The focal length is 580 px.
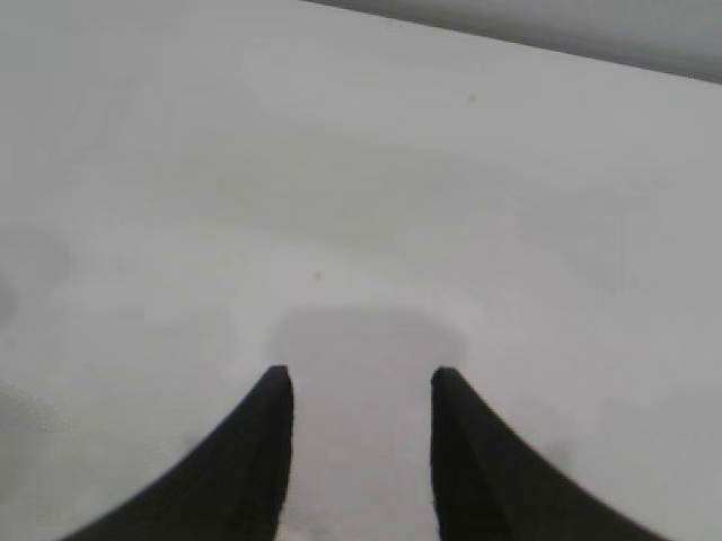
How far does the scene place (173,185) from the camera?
26.8cm

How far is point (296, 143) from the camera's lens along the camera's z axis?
0.275m

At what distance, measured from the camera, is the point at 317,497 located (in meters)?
0.233

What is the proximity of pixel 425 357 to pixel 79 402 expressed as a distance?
14.5 cm

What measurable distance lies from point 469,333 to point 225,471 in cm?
18.2

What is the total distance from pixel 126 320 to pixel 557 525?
22.2cm

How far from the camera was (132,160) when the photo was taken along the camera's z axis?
272mm

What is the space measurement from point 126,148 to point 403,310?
15.0 cm

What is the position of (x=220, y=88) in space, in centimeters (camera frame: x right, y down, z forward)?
(-7.1, -8.4, 28.8)

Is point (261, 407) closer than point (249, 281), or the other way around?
point (261, 407)

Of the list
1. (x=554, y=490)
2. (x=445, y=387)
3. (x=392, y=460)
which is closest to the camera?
(x=554, y=490)

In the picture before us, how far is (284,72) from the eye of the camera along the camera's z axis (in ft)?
0.968

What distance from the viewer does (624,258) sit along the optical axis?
10.36 inches

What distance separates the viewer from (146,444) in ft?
0.778

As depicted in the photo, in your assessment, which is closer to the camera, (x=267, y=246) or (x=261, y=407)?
(x=261, y=407)

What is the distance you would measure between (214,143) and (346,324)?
0.107 metres

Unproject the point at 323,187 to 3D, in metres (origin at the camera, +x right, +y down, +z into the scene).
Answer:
(-0.019, -0.033, 0.268)

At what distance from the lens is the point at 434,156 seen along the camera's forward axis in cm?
27.6

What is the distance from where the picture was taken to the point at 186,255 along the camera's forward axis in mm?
259

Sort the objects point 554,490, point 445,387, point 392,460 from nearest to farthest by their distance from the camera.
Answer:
point 554,490
point 445,387
point 392,460

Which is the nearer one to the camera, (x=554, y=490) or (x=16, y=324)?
(x=554, y=490)

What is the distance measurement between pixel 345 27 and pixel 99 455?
244 millimetres

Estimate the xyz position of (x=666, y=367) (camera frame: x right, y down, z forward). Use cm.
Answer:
(12.9, 4.7, 25.0)
